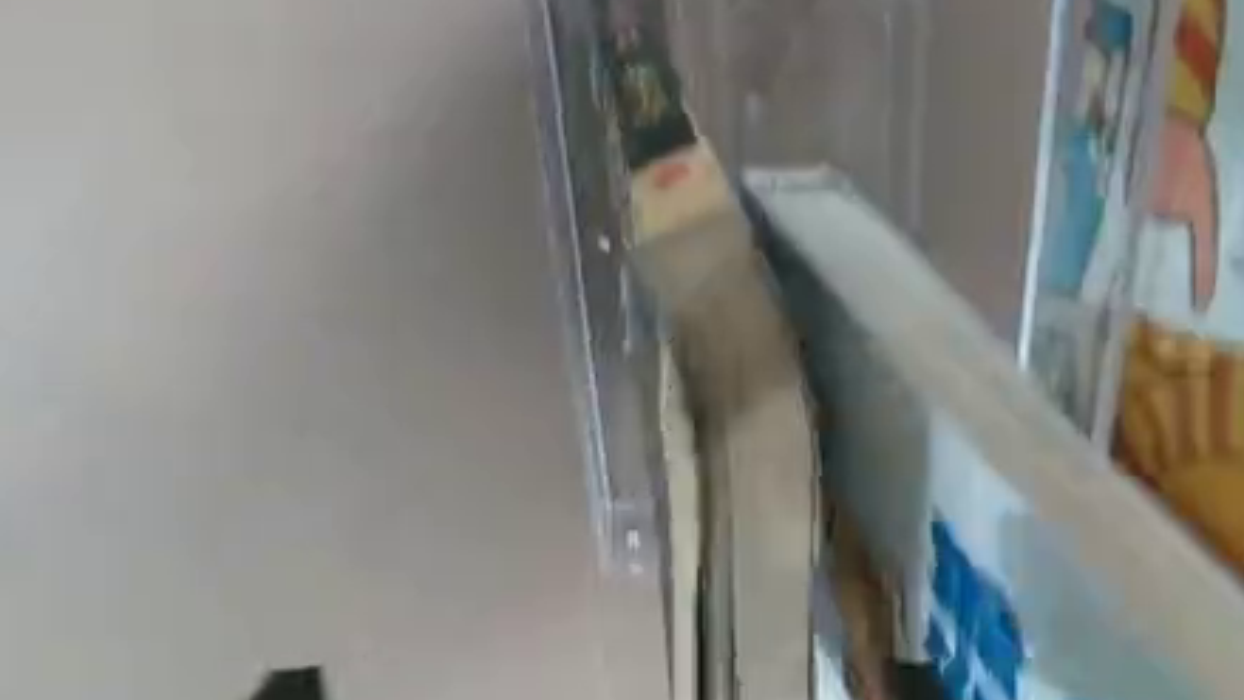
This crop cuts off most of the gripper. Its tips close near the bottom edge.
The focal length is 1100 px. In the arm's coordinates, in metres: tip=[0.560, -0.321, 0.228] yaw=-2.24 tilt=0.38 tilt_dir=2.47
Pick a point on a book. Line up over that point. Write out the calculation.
Book: at (726, 469)
Where the gripper would land: (648, 140)
Gap right in the picture ≈ 0.015 m
Gap up in the picture ≈ 0.031 m (as if seen from straight overhead; perspective puts the point's pixel below the landing spot)
Picture right, in the arm's axes = (cos(yaw), sin(yaw)) = (cos(-2.24), sin(-2.24)) = (-0.620, -0.784)
Picture up, in the arm's axes = (-sin(yaw), cos(yaw)) = (0.784, -0.620)
Move = gap right * picture right + gap up * picture up = 0.015 * (-0.620, -0.784) + 0.031 * (0.784, -0.620) = (0.015, -0.031) m
Goal = tip + move = (0.560, -0.321) + (0.015, -0.031) = (0.575, -0.352) m
Distance to move = sqrt(0.015^2 + (-0.031)^2) = 0.034 m
Already lined up (within 0.02 m)? 0.034 >= 0.02, so no
